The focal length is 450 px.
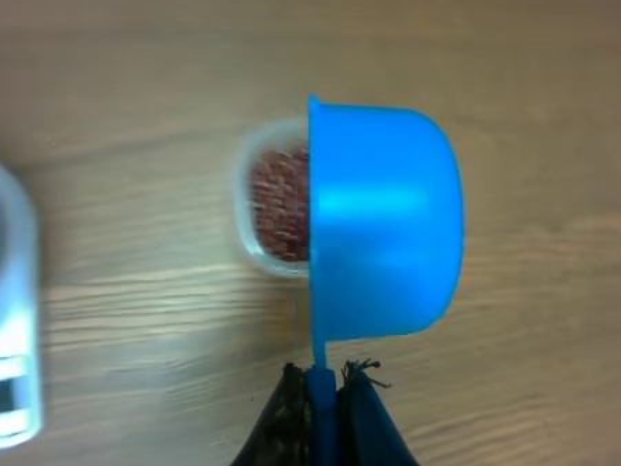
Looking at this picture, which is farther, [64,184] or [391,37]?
[391,37]

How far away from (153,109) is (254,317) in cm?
19.7

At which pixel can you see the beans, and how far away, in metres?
(274, 203), 0.350 metres

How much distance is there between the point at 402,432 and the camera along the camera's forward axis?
388 millimetres

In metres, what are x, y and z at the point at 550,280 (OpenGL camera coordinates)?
(0.241, -0.048, -0.435)

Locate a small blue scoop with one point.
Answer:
(383, 218)

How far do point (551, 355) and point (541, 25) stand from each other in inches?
14.09

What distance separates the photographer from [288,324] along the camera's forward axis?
0.38 metres

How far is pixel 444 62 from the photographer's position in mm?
450

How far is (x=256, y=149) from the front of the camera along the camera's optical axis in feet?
1.08

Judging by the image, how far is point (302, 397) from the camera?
76 millimetres

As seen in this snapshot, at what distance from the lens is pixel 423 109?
0.44 m

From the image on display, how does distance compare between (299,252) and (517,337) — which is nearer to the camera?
(299,252)

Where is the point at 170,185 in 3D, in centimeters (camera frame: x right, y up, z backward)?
(-11.7, 4.0, -38.2)

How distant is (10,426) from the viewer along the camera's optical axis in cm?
32.4

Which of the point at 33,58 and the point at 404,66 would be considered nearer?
the point at 33,58

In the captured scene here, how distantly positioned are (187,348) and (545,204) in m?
0.37

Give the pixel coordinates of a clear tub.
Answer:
(240,190)

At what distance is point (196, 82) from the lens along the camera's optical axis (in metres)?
0.40

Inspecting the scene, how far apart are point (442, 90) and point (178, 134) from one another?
261 mm
